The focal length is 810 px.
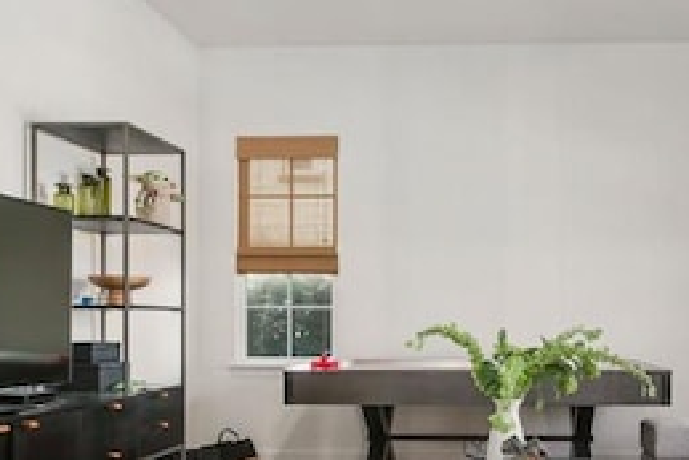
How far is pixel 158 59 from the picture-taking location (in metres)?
5.44

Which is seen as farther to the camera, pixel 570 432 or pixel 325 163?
pixel 325 163

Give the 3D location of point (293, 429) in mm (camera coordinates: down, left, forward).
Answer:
(1388, 334, 5581)

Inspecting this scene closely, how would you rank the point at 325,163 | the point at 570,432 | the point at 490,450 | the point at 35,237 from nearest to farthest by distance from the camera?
the point at 490,450, the point at 35,237, the point at 570,432, the point at 325,163

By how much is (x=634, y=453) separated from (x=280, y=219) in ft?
9.63

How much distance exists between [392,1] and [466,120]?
3.33 feet

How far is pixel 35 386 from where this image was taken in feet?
11.8

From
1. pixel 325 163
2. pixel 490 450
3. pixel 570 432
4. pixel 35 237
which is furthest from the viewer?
pixel 325 163

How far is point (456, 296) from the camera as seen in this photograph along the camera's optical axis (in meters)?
5.49

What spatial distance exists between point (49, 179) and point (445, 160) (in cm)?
254

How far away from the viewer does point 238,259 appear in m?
5.87

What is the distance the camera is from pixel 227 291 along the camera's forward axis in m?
5.87

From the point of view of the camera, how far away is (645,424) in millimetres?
4470

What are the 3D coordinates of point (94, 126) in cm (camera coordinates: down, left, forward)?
(-44, 108, 398)

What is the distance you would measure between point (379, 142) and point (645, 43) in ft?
6.31

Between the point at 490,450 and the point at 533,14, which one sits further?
the point at 533,14

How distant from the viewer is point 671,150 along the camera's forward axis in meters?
5.32

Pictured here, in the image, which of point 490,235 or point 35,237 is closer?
point 35,237

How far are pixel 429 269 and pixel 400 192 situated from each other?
57 centimetres

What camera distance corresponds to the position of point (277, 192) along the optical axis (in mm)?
5859

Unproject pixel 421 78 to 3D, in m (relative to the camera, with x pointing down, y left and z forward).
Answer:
(-1.02, -0.56, 5.72)

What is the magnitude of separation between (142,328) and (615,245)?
307 centimetres

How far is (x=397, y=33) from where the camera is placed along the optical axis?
18.1 feet
